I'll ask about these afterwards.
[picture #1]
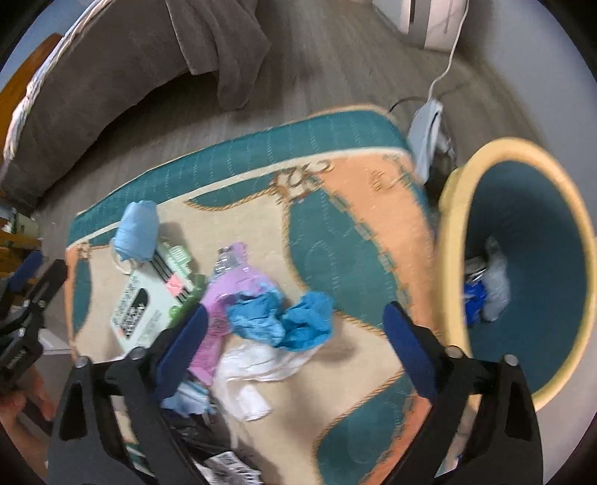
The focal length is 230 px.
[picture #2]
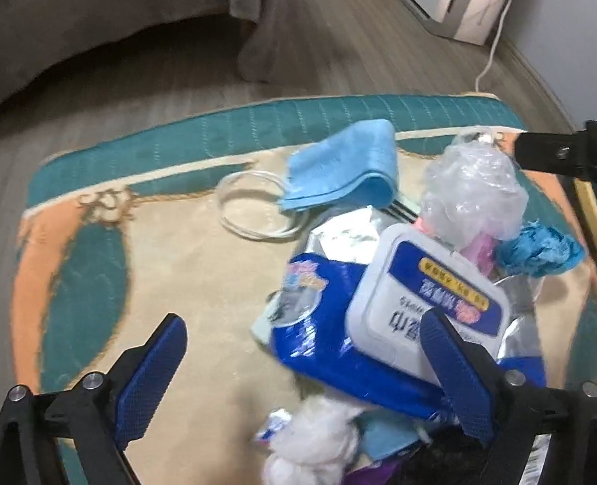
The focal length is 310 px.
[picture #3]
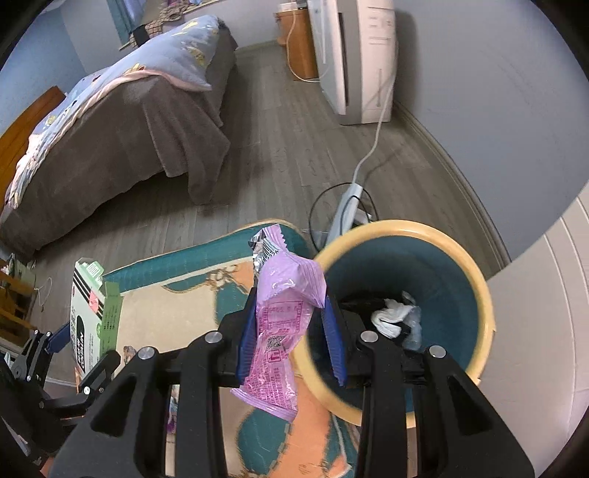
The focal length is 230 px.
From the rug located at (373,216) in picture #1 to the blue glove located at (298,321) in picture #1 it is 3.8 in.
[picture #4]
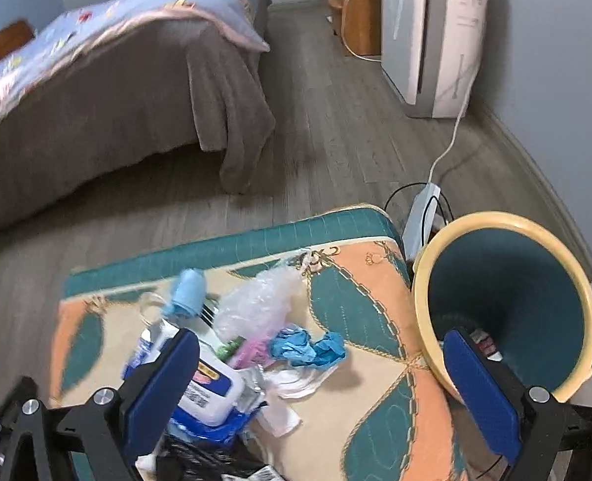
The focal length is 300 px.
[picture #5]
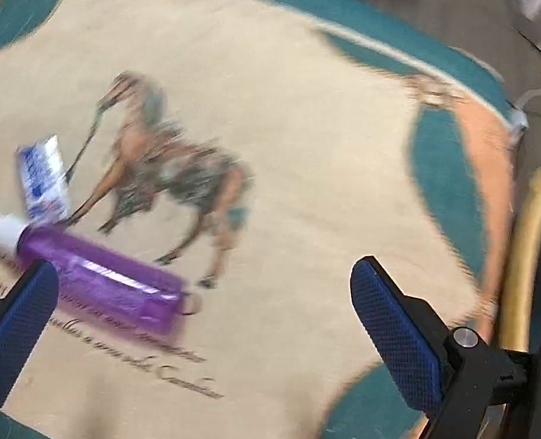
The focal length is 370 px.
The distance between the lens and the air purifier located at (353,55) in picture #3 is 22.4 in.
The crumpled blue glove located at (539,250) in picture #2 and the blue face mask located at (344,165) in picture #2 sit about 5.7 in from each other.
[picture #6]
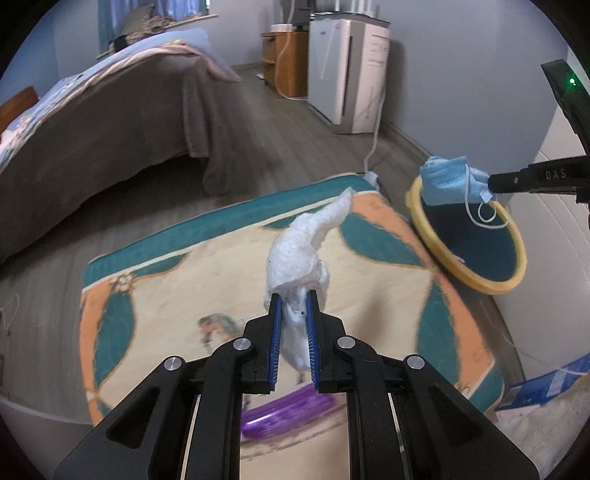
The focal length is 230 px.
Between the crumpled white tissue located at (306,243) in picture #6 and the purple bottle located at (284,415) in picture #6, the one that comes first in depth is the crumpled white tissue.
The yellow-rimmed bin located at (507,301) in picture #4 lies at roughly 16.3 in from the camera.
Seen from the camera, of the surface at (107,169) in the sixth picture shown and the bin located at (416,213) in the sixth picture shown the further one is the surface at (107,169) in the sixth picture shown.
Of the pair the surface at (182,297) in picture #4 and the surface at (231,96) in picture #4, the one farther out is the surface at (231,96) in picture #4.
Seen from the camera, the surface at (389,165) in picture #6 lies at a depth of 32.8 in.
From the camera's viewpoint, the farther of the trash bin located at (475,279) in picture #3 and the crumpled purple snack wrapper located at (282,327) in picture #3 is the trash bin.
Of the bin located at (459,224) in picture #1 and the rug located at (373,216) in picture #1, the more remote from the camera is the rug.
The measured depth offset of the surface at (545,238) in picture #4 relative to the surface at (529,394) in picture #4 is 10.0 in.
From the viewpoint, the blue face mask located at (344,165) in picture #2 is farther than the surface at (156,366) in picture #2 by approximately 3.5 in.
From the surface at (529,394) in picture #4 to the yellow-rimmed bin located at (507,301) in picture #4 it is 18.5 in.
